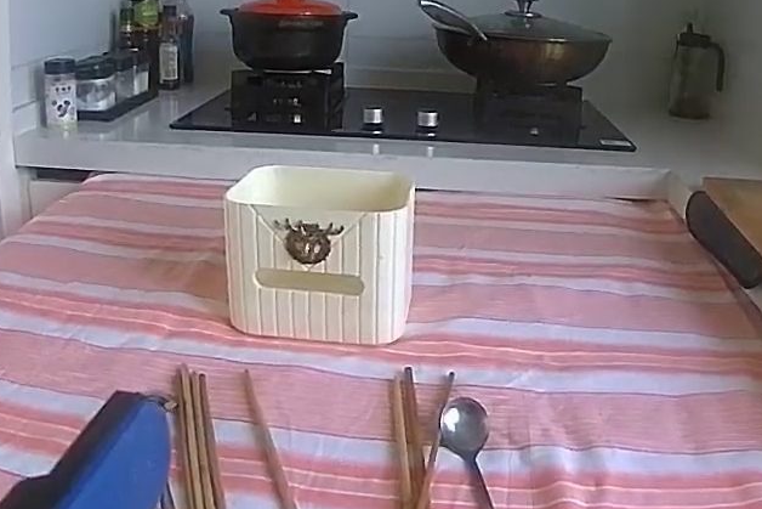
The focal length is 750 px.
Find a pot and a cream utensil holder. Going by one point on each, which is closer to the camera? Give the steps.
Pot: at (517, 50), depth ≈ 120.1 cm
Cream utensil holder: at (314, 242), depth ≈ 61.1 cm
Comparison: 61.1 < 120.1
Closer to the camera: cream utensil holder
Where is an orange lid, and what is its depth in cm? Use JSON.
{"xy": [288, 0], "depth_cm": 127.6}
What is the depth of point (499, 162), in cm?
106.2
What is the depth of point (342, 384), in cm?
57.3
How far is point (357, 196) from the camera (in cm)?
72.7
